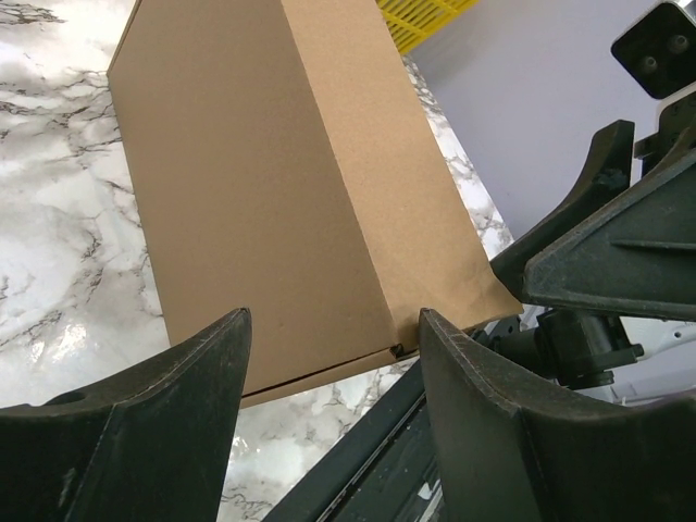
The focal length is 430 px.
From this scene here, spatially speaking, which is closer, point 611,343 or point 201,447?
point 201,447

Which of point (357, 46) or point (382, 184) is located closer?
point (382, 184)

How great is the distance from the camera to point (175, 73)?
0.235 metres

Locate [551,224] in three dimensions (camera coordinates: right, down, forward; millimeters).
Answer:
(97, -20, 205)

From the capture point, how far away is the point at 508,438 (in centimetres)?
6.4

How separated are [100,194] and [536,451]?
0.305m

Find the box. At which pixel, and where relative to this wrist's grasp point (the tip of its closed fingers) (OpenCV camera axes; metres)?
[272, 196], offset (-0.027, -0.049, 0.033)

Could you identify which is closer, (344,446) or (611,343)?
(344,446)

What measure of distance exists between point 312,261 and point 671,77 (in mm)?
205

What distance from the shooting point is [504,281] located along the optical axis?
194mm

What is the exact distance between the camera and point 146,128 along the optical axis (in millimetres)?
270

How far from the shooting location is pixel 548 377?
0.472 meters

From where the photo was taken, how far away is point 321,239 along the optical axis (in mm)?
164

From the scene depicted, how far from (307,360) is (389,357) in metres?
0.041

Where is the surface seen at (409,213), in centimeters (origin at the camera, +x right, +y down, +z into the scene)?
(2.3, -2.1, 16.8)

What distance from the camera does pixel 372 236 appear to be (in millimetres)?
152

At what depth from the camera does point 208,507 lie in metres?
0.106

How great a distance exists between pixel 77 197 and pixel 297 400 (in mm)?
206
